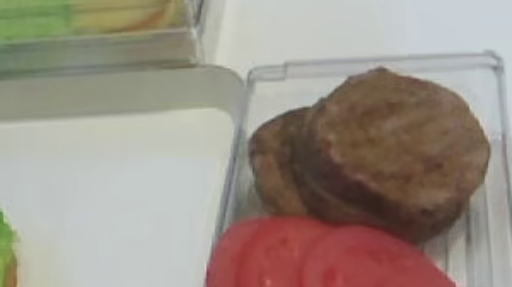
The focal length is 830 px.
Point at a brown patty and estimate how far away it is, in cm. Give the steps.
Pixel: (391, 144)
Edges: (314, 107), (476, 189)
Span in the image = √((476 − 314)² + (189 − 107)²) = 182 px
True span ≈ 8.7 cm
Distance = focal length × true span ÷ span in the image = 830 × 8.7 ÷ 182 = 39.7 cm
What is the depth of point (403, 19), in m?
0.55
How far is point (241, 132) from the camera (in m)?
0.43
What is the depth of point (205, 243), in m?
0.44
